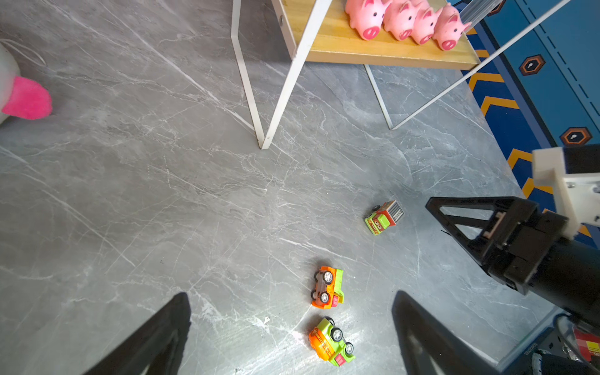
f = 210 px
camera to the surface at x=57, y=188 distance pls
Use centimetres. 22.1 centimeters
If I'm looking through this camera, how far away is the surface at x=137, y=108? Use centimetres. 27.4 centimeters
camera to the surface at x=203, y=204 distance pls
Use centimetres. 26.7 centimeters
Could you check which is nearer to the camera, the surface at x=374, y=357 or the surface at x=372, y=81? The surface at x=374, y=357
Let me know the depth of the surface at x=175, y=172. Use centimetres. 26.7 centimeters
Taking depth into account, what's the distance between the surface at x=374, y=357 and the surface at x=57, y=188? Use centimetres. 42.5 centimeters
Estimate the distance from the camera to the surface at x=270, y=259. Use centimetres. 27.6 centimeters
